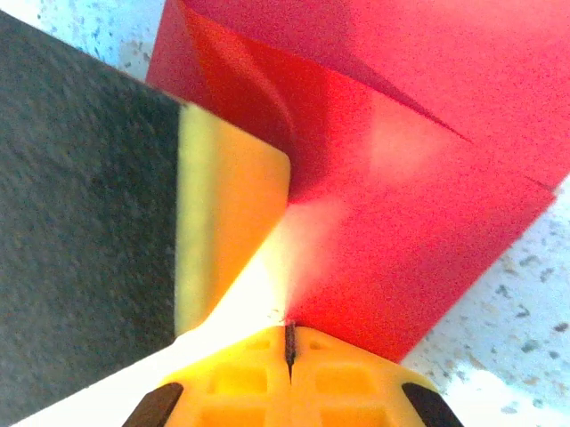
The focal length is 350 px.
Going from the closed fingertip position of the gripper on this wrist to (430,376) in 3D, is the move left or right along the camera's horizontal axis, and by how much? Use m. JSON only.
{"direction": "right", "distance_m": 0.033}

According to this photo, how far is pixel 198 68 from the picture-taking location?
0.285 feet

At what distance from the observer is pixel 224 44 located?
0.08 meters

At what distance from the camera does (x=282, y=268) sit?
90mm

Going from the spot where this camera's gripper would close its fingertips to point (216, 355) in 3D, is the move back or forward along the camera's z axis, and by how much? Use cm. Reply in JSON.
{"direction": "back", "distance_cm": 1.9}

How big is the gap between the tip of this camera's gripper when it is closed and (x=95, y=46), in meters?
0.10

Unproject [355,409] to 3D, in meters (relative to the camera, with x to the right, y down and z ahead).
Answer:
(0.012, 0.032, 0.058)

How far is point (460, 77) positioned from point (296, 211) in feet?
0.14

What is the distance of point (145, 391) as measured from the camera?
0.13 metres

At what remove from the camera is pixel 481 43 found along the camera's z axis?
61 millimetres

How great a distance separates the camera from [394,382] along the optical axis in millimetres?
63

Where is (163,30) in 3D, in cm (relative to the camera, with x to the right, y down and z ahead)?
(-3.1, -4.8, 8.8)

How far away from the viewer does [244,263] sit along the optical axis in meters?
0.06

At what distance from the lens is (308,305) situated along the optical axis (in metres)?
0.09

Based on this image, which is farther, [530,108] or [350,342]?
[350,342]

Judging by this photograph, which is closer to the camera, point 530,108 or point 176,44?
point 530,108

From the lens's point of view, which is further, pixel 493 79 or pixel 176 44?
pixel 176 44

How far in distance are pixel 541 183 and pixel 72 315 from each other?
0.256ft

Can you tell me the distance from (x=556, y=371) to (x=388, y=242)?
0.04 metres

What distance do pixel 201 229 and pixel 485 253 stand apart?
0.184 ft

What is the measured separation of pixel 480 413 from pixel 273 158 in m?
0.07

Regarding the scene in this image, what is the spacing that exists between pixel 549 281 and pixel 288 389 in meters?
0.05

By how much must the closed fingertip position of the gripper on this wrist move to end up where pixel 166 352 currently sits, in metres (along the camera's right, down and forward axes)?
(-0.042, 0.012, 0.026)

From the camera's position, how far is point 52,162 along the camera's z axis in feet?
0.12

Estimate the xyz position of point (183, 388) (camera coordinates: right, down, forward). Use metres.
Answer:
(-0.018, 0.031, 0.062)
